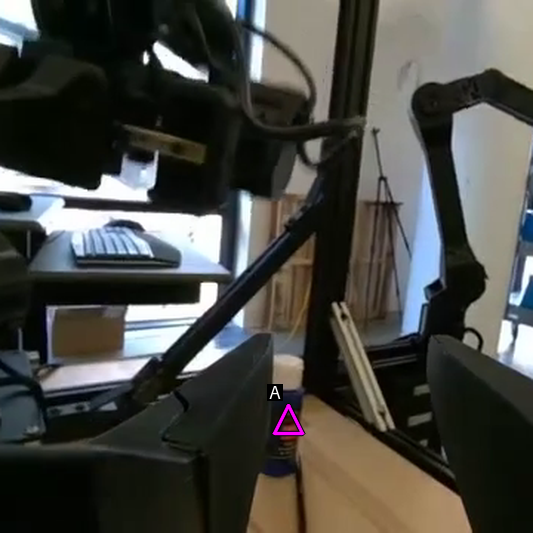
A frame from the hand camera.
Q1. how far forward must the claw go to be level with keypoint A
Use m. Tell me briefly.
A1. 0.232 meters ahead.

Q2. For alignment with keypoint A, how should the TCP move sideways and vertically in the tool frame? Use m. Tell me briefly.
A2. Shift it 0.025 meters left and 0.193 meters down.

